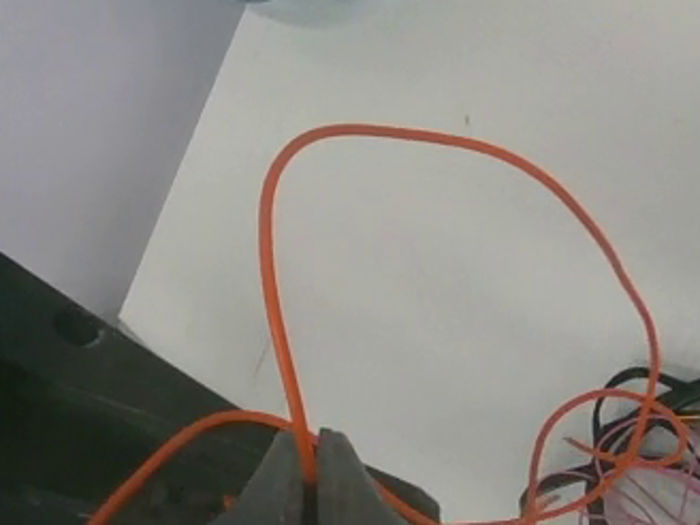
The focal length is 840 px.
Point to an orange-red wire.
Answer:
(425, 139)

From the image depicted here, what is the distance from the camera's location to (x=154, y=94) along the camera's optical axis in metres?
0.783

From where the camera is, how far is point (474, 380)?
490 mm

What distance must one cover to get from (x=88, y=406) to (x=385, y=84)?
0.481 meters

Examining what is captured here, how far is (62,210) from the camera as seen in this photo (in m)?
0.764

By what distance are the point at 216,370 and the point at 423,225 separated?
22.2cm

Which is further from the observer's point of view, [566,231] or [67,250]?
[67,250]

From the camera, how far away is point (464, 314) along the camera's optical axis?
1.667ft

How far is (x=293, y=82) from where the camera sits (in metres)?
0.678

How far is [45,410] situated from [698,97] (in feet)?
1.273

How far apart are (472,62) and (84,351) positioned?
1.447 ft

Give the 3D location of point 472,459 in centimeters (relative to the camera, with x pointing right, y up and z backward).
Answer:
(7.1, -11.5, -47.7)

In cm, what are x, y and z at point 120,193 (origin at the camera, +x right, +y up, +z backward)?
(-21.9, 6.5, -79.4)

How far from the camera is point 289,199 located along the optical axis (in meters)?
0.648

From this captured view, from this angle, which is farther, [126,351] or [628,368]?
[628,368]

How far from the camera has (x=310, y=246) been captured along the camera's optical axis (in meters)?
0.617

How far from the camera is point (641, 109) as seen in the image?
0.463m

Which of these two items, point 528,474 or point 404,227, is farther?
point 404,227
